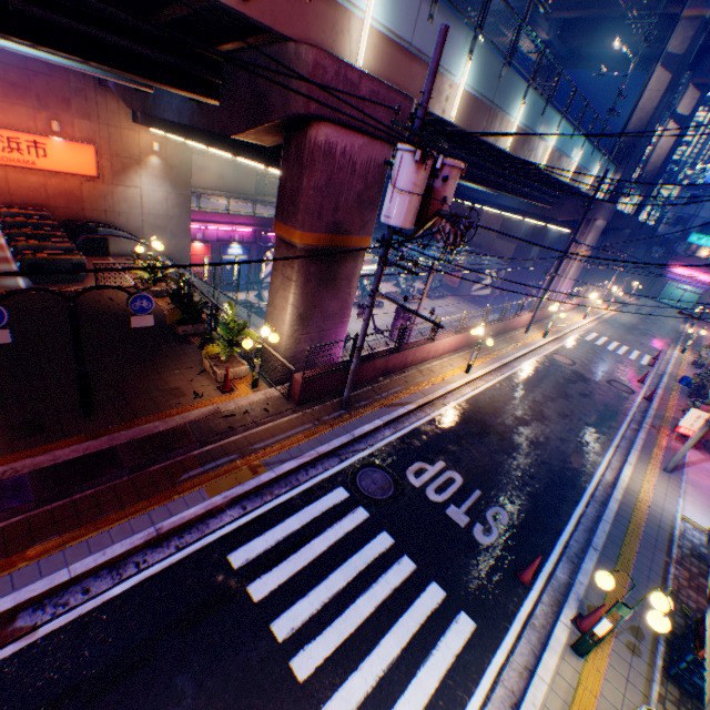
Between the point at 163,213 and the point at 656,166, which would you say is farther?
the point at 656,166

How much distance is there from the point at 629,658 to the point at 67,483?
467 inches

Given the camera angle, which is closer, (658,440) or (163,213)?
(658,440)

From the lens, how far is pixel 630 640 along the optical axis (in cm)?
729

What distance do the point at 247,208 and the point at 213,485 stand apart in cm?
3928

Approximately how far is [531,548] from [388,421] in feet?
17.2

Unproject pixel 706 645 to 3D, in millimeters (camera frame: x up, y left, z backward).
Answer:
(-4054, -4907, -4961)

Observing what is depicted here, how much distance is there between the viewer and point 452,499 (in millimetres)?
9797

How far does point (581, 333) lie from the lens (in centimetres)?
2798

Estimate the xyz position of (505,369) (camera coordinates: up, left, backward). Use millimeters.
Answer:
(-773, -7754, -18312)

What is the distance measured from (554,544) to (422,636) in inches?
186

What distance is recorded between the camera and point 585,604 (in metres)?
7.77

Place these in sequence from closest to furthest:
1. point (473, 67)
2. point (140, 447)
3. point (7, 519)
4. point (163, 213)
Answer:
point (7, 519), point (140, 447), point (473, 67), point (163, 213)

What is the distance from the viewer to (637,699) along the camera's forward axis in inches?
251

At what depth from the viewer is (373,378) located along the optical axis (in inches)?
547

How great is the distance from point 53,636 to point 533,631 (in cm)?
854

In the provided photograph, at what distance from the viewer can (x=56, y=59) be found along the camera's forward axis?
11.8 m

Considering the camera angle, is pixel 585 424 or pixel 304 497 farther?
pixel 585 424

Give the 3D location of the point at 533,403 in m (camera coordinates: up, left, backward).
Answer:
(-2.15, -7.95, -15.85)

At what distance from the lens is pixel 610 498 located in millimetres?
11039

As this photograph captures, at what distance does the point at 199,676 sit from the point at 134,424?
5.75 metres

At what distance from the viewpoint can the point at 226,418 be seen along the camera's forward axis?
1001cm

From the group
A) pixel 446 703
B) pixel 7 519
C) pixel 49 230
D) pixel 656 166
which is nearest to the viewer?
pixel 446 703
